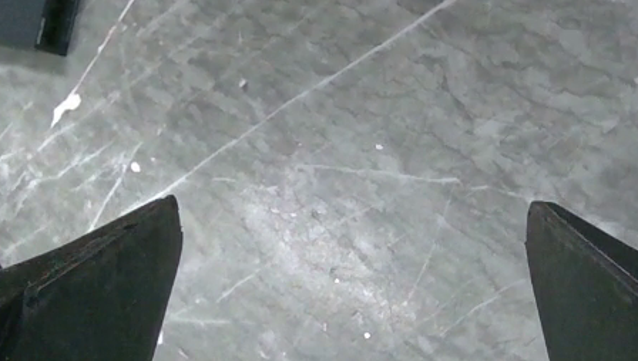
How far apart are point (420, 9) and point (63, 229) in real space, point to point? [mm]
About 285 mm

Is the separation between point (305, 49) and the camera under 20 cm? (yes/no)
No

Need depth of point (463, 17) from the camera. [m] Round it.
About 0.30 m

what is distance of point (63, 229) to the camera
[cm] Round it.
About 44 cm

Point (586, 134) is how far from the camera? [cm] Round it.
About 27 cm

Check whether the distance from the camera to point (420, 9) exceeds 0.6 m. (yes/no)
No

